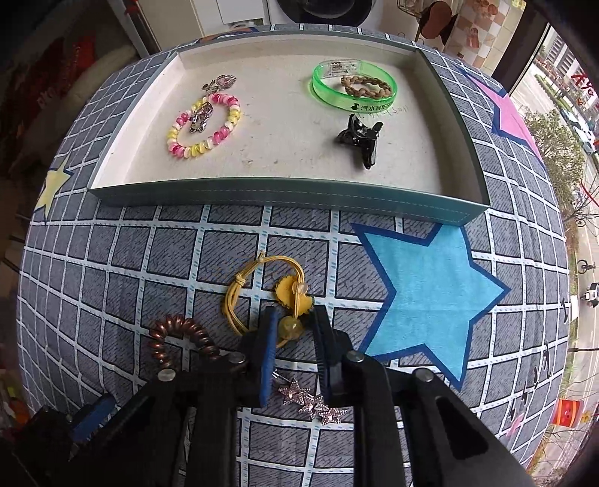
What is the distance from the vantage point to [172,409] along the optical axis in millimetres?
53

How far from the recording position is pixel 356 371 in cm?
7.1

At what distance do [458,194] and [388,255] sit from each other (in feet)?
0.252

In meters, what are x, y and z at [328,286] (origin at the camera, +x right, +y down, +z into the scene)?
(0.020, 0.017, 0.131)

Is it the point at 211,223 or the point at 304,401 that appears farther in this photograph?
the point at 211,223

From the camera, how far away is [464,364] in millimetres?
111

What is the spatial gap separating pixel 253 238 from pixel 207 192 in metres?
0.040

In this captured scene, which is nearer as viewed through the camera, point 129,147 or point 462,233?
point 462,233

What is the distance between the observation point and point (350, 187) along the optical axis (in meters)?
0.109

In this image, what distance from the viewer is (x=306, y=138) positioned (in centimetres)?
15.2

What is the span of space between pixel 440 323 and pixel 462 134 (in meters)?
0.138

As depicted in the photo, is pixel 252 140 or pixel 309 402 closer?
pixel 309 402

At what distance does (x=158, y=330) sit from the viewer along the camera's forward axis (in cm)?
11.3

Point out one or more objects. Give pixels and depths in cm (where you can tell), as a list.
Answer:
- pink-yellow bracelet (204,126)
- green bangle (353,92)
- yellow hair tie (262,289)
- blue star (430,296): 12.5 cm
- star-studded clip (312,403): 11.0 cm
- teal tray (288,195): 12.5 cm

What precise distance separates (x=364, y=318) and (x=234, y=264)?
0.084m

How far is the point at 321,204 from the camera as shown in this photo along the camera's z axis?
0.133 meters

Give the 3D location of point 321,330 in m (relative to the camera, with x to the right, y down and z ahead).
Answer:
(0.013, 0.033, 0.099)

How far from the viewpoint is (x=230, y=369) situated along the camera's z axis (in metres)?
0.071
